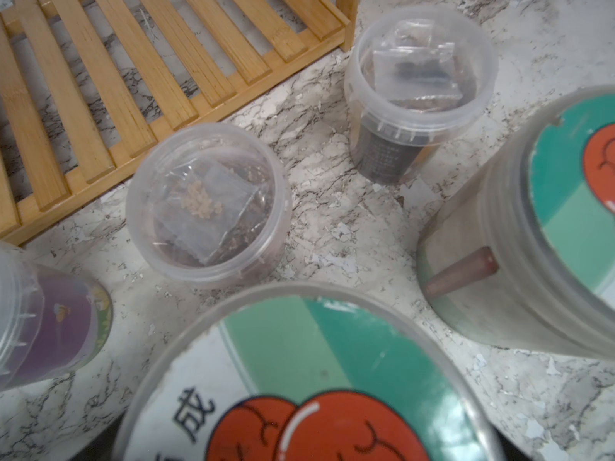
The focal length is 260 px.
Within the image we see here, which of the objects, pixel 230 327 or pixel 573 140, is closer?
pixel 230 327

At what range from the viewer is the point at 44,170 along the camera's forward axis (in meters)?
0.171

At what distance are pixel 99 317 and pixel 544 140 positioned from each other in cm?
21.9

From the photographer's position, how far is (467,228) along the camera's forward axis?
101 mm

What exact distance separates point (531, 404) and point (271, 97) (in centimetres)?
24.5

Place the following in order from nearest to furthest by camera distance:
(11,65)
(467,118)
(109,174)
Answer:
(467,118), (109,174), (11,65)

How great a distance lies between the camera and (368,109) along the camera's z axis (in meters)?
0.125

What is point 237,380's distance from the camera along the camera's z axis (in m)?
0.050

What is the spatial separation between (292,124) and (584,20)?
25.4 cm

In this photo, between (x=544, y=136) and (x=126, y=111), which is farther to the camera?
(x=126, y=111)

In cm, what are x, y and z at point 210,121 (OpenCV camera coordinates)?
(-7.1, -7.4, 18.9)

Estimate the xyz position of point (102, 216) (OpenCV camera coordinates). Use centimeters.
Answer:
(-14.5, -0.9, 18.0)

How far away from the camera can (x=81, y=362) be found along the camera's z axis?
0.473ft

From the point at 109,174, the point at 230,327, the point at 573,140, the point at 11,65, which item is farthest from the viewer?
the point at 11,65

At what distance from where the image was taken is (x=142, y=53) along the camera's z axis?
0.659 feet

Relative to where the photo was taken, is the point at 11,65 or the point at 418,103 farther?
the point at 11,65

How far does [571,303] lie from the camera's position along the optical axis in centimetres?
7.3

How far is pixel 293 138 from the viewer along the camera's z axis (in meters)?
0.195

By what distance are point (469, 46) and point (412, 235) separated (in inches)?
3.83

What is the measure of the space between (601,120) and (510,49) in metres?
0.182

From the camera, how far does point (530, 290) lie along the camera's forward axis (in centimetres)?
8.0

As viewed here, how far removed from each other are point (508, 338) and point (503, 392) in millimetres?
56

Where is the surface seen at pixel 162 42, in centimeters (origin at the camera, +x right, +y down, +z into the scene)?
(-13.0, -15.7, 23.0)
